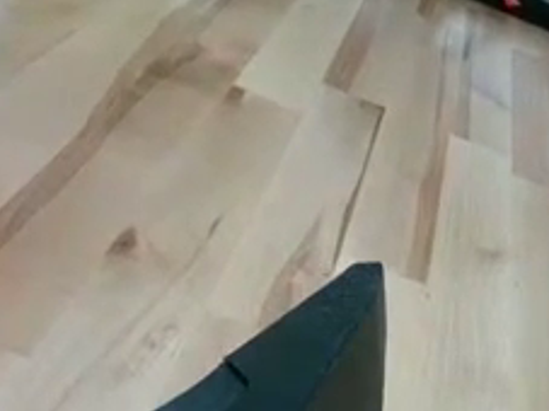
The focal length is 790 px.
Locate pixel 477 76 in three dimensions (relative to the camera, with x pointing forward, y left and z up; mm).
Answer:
(577, -154, 98)

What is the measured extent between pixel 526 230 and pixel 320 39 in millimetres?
207

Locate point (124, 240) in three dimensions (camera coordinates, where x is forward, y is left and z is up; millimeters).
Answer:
(341, 59, -14)

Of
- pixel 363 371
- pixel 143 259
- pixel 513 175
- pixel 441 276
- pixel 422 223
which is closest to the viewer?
pixel 363 371

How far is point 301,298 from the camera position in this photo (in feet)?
1.112

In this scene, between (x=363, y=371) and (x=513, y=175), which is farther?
(x=513, y=175)

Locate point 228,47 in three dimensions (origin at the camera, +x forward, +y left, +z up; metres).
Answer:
(0.496, 0.026, 0.098)

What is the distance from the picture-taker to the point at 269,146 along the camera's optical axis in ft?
1.388

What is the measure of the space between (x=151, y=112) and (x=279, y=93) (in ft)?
0.280

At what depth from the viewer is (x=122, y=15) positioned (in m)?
0.491

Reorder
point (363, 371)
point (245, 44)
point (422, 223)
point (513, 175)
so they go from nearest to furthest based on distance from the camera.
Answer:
point (363, 371), point (422, 223), point (513, 175), point (245, 44)

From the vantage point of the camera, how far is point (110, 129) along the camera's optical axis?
15.66 inches

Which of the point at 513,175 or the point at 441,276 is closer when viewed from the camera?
the point at 441,276

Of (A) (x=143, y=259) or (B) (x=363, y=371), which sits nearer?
(B) (x=363, y=371)

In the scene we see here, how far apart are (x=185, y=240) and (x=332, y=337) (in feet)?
0.891

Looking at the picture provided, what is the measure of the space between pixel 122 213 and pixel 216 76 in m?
0.140

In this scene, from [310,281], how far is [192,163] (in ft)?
0.292

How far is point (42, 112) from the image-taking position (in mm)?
394

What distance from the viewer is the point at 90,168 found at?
37.1 cm

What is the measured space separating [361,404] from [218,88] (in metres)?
0.380

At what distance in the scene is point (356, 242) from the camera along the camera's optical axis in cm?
37.8

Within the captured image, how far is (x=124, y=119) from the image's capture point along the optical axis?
408 mm

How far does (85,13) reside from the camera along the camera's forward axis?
0.481 m
